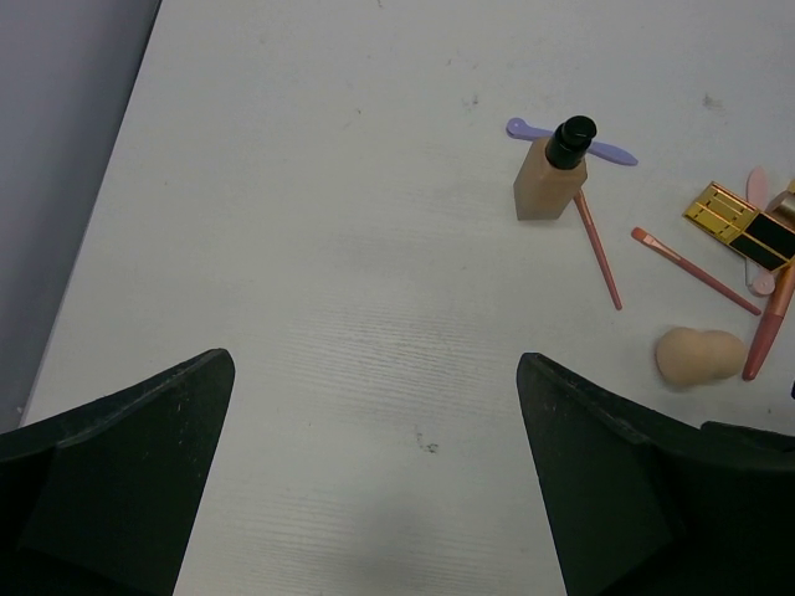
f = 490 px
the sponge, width 36 mm
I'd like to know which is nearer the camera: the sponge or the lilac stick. The sponge
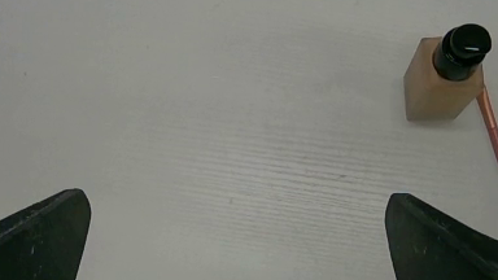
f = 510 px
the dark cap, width 22 mm
